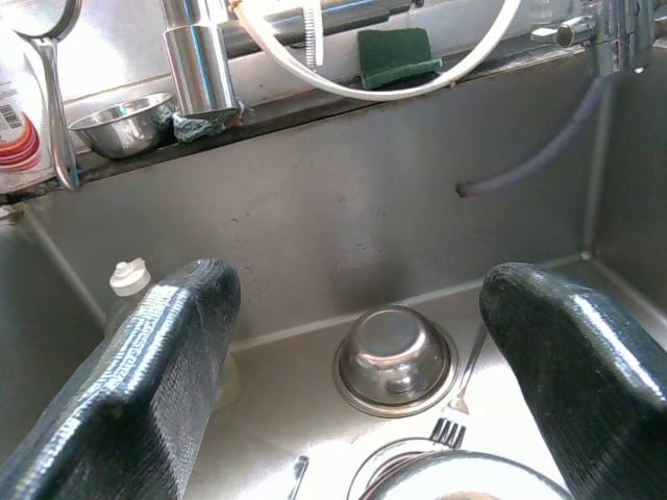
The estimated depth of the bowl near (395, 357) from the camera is 37 centimeters.
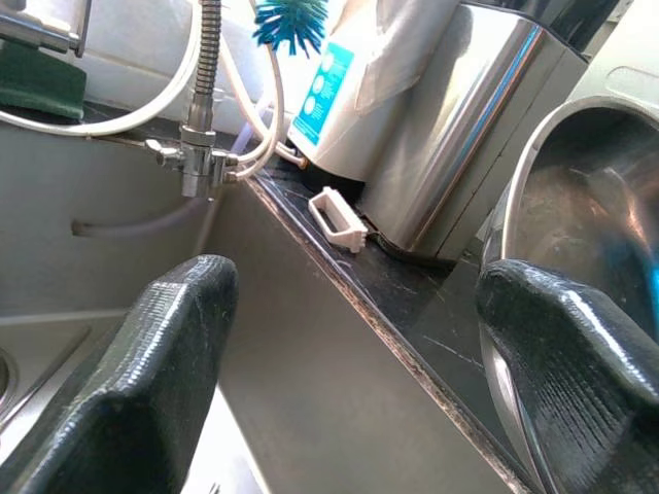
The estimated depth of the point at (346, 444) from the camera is 33 centimeters.
